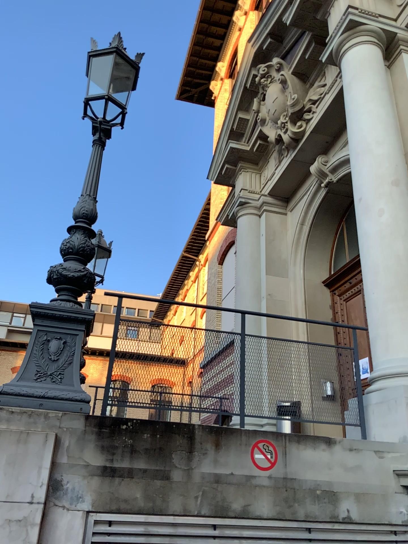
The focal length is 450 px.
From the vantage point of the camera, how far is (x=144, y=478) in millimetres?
2838

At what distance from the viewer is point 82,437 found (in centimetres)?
283

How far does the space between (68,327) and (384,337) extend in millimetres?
2758

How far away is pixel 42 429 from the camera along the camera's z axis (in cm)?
274

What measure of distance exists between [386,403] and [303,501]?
3.97ft

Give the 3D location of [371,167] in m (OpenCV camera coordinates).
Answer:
(1.83, -1.07, 4.88)

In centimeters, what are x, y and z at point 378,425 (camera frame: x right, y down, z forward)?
(147, 133, 378)

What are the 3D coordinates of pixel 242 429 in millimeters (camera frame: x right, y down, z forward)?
(278, 1160, 3199)

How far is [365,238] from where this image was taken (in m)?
4.65

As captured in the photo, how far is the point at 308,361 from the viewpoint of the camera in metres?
3.88

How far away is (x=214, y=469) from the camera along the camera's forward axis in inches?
116

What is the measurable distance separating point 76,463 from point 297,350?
2.00 m

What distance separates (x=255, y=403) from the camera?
3.65 metres

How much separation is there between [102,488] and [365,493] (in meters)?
1.83

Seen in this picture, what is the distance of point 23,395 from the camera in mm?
2912

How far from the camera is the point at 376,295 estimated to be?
171 inches

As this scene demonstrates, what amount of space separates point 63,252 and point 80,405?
3.98 feet
